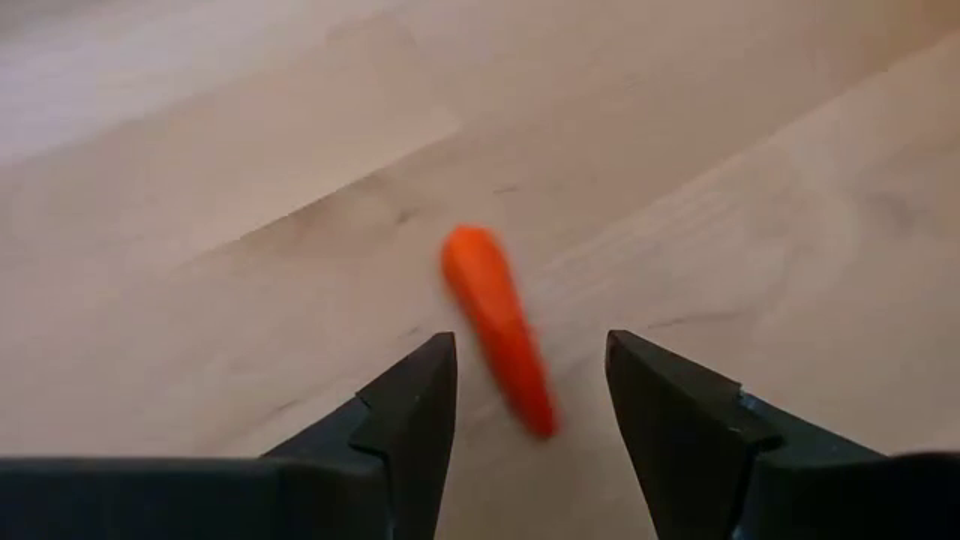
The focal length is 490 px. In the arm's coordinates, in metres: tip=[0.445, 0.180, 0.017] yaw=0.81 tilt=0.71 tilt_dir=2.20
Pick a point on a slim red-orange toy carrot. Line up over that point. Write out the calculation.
Slim red-orange toy carrot: pixel (474, 260)
Going straight down, the gripper lands at: (519, 366)
Gap right in the picture ≈ -0.011 m
Gap up in the picture ≈ 0.026 m
Picture right, in the arm's axes = (cos(yaw), sin(yaw)) = (cos(0.81), sin(0.81)) = (0.689, 0.724)
Picture up, in the arm's axes = (-sin(yaw), cos(yaw)) = (-0.724, 0.689)
Move = gap right × picture right + gap up × picture up = -0.011 × (0.689, 0.724) + 0.026 × (-0.724, 0.689) = (-0.026, 0.010) m
Goal = tip + move = (0.445, 0.180) + (-0.026, 0.010) = (0.419, 0.190) m
Distance to move = √((-0.026)² + 0.010²) = 0.028 m
Lined up to begin with (within 0.02 m)? 0.028 ≥ 0.02, so no
